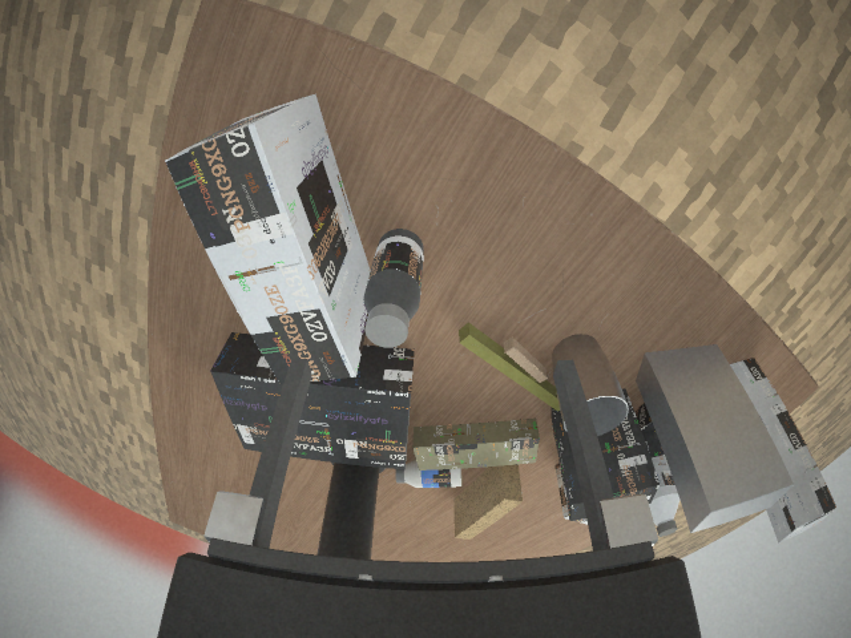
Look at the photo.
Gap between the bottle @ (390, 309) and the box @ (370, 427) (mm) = 102
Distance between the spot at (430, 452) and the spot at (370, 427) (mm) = 123
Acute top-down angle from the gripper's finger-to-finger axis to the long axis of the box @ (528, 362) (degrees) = 46
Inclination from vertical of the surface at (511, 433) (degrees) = 1
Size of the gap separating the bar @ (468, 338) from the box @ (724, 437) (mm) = 99
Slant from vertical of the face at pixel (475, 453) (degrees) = 90
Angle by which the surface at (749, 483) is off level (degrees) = 90
